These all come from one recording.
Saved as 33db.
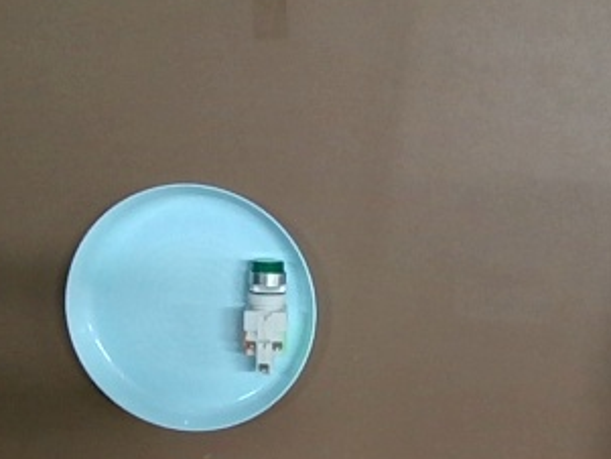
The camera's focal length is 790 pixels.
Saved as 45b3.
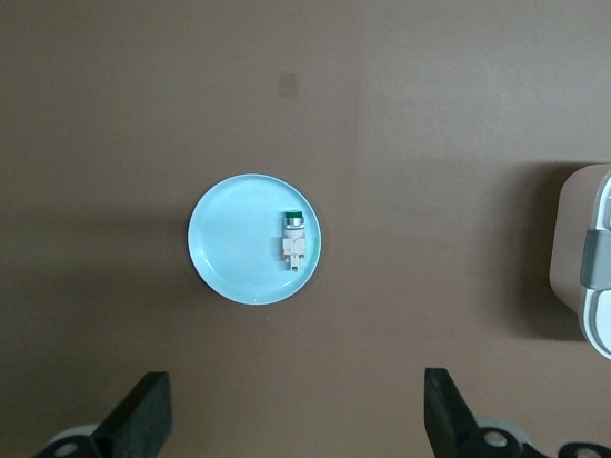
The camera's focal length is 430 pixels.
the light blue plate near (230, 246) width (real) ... 18.6 cm
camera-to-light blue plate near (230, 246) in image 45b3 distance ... 61.2 cm
